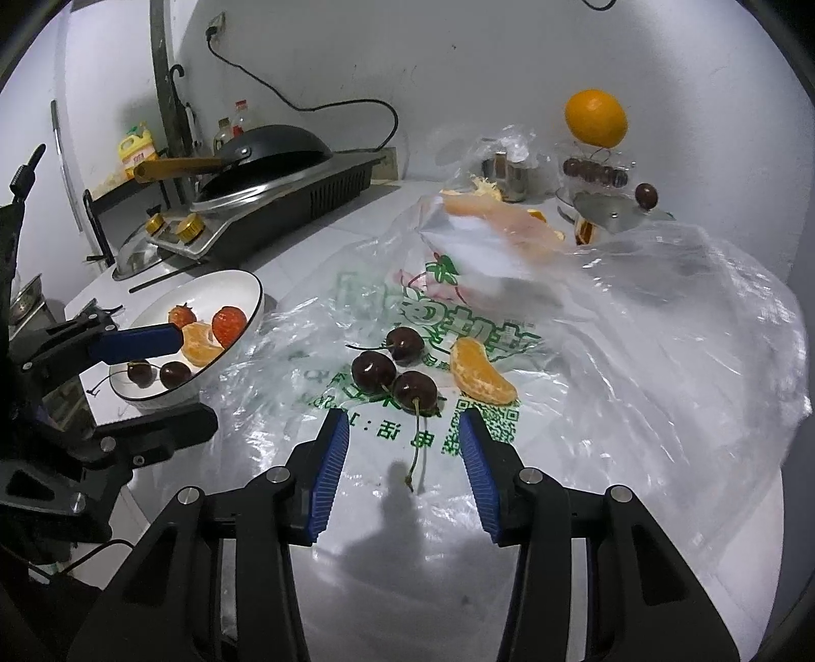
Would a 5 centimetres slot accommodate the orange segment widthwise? yes
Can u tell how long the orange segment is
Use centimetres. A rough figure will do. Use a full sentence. The estimate for the length of the orange segment is 5 centimetres.
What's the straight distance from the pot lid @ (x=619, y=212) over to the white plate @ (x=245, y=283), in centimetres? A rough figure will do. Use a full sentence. The straight-line distance between the pot lid and the white plate is 40 centimetres.
